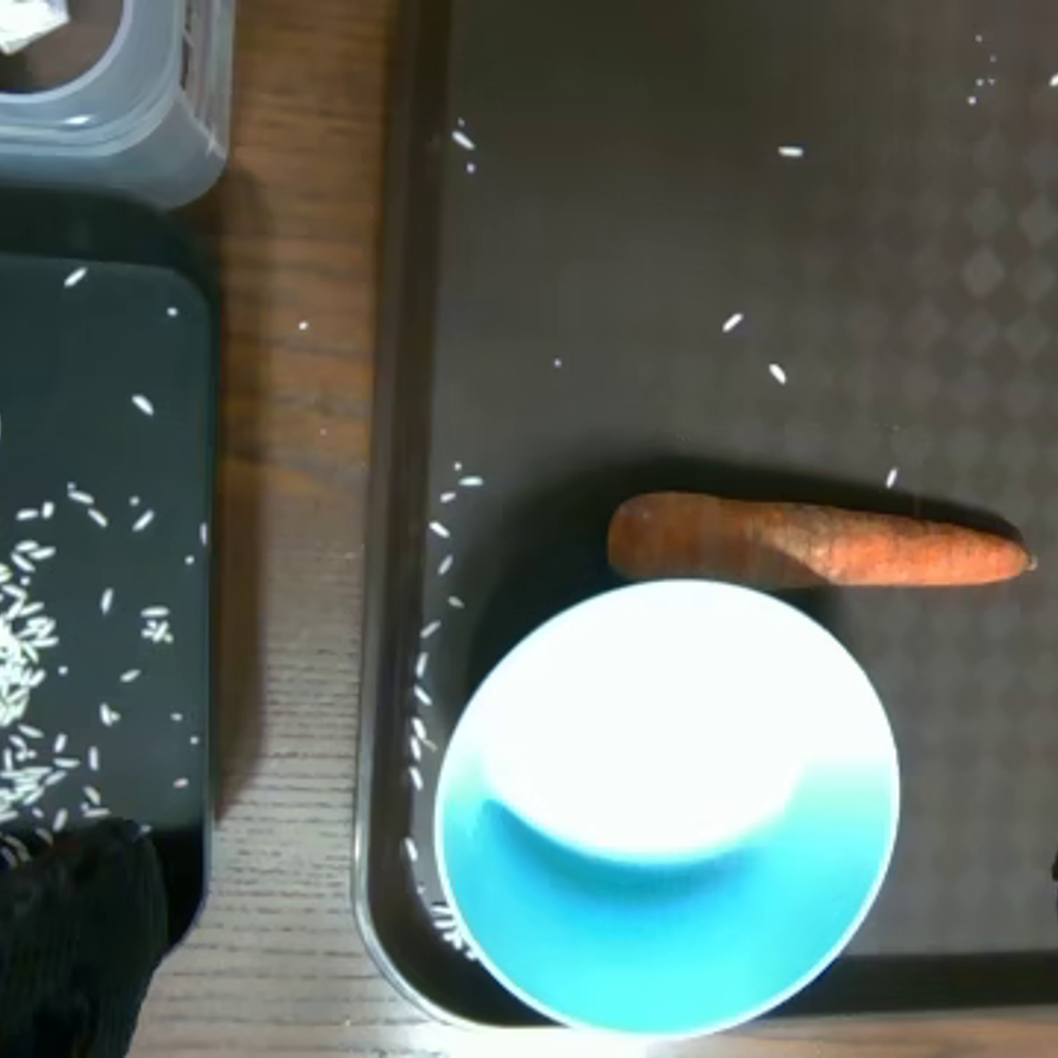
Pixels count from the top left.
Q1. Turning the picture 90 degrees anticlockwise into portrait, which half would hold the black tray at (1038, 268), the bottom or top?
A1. top

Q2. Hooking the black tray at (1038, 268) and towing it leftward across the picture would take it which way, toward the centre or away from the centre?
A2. toward the centre

